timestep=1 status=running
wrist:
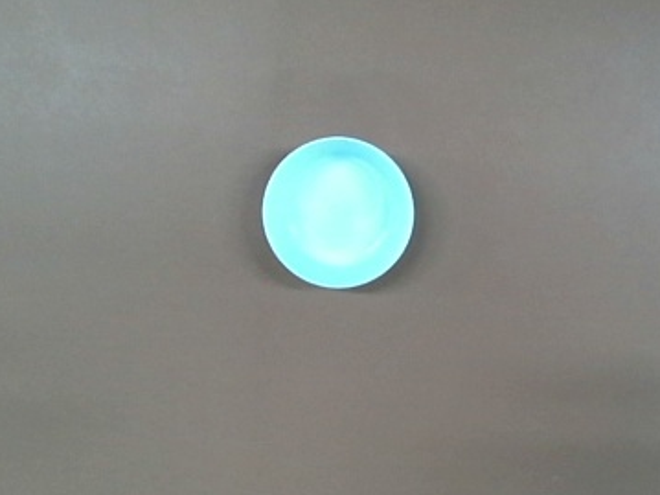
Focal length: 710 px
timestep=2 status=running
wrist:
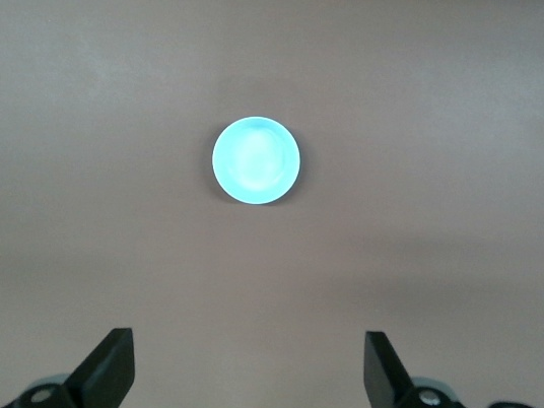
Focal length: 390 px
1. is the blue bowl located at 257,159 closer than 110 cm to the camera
Yes.
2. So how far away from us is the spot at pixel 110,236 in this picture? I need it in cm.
59.4 cm.
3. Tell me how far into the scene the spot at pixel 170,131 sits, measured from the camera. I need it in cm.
57.1 cm.
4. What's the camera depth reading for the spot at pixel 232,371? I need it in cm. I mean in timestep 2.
63.3 cm.
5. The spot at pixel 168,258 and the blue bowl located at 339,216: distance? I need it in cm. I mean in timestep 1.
15.1 cm.
